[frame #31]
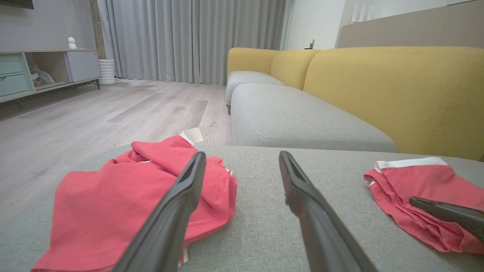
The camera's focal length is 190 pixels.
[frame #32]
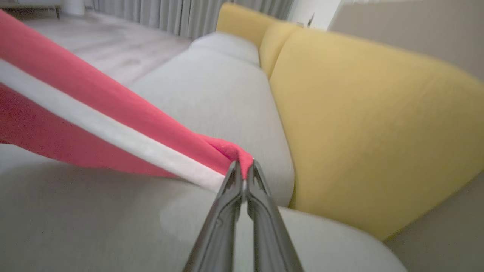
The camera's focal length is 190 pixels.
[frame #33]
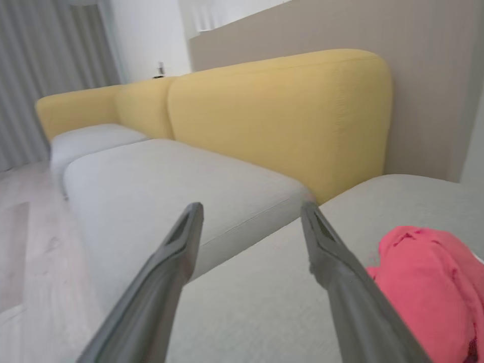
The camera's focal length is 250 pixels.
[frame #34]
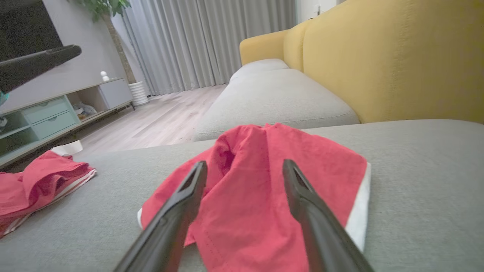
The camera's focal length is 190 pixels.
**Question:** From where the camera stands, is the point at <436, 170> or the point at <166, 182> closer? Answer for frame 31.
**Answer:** the point at <166, 182>

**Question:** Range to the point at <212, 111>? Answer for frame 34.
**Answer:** around 741 millimetres

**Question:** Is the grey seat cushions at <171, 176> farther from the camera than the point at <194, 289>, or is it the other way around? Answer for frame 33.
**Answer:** the grey seat cushions at <171, 176>

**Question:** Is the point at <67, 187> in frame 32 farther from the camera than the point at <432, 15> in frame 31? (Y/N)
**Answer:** N

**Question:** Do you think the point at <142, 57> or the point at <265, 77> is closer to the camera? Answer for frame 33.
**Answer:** the point at <265, 77>

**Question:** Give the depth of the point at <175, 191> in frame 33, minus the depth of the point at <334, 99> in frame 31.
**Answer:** -448 millimetres

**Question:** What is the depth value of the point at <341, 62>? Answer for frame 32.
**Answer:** around 524 millimetres

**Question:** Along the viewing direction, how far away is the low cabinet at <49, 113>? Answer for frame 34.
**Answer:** around 1734 millimetres

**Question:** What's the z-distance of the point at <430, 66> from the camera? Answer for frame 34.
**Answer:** around 421 millimetres

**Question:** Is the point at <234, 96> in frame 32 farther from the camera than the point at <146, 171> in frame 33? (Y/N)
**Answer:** N

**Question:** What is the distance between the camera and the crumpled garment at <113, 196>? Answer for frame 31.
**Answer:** around 179 millimetres

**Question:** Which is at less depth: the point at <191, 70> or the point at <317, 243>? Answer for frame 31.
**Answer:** the point at <317, 243>

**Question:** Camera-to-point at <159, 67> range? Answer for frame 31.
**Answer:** around 3366 millimetres

